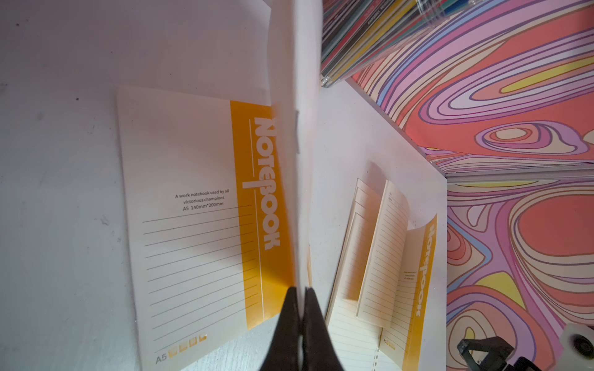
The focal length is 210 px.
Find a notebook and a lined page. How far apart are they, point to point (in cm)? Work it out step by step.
Notebook: pixel (378, 299), depth ~ 31.2 cm
Lined page: pixel (382, 269), depth ~ 32.3 cm
Offset in the image plane ~ 3.9 cm
Depth offset = 32.3 - 31.2 = 1.1 cm
Distance = sqrt(offset in the image plane**2 + depth offset**2) = sqrt(3.9**2 + 1.1**2) = 4.1 cm
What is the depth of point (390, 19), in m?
0.206
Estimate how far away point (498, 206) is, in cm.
68.9
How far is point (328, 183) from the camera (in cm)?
30.5
